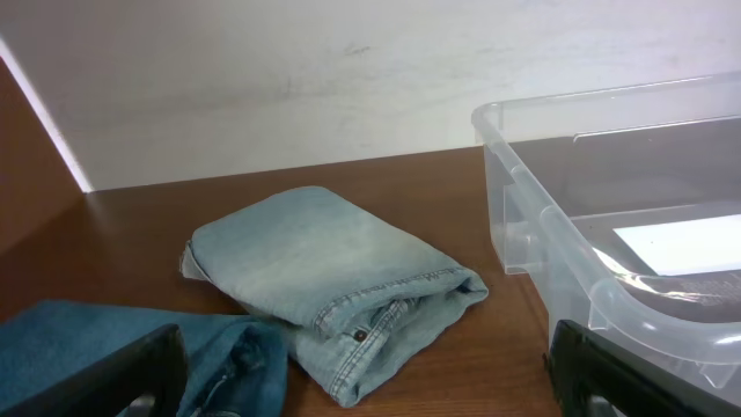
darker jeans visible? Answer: Yes
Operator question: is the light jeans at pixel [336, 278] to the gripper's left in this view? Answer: Yes
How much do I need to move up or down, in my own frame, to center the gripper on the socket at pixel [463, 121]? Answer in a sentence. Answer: I don't see the socket anywhere in the frame.
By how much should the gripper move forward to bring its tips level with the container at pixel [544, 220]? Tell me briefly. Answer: 101 mm.
